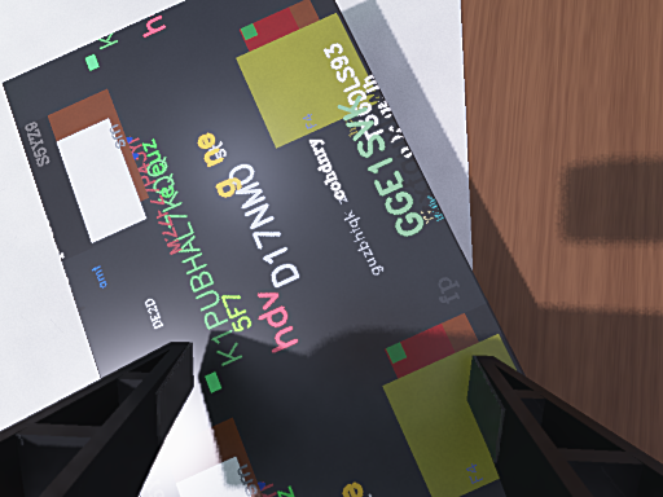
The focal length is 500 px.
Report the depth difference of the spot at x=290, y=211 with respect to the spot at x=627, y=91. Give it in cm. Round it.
-5 centimeters.
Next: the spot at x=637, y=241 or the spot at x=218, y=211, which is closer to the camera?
The spot at x=218, y=211.
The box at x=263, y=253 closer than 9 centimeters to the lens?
No.
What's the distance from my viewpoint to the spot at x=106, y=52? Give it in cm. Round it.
17 centimeters.
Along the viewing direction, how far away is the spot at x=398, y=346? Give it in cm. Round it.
14 centimeters.
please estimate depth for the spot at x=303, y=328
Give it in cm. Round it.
14 centimeters.
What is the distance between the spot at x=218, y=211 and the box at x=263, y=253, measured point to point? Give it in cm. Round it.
2 centimeters.
